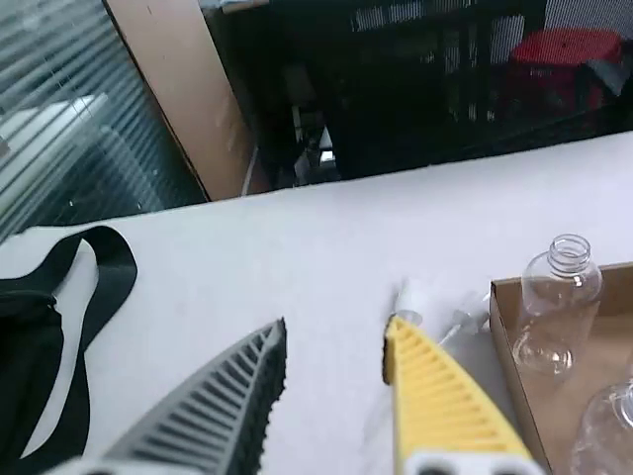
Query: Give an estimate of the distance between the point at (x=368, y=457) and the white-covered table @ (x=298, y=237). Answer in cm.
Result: 19.2 centimeters
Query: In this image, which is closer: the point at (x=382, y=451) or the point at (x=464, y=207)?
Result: The point at (x=382, y=451)
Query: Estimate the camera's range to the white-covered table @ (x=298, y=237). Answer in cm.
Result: 40.4 centimeters
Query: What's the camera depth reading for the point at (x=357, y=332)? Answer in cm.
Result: 32.8 centimeters
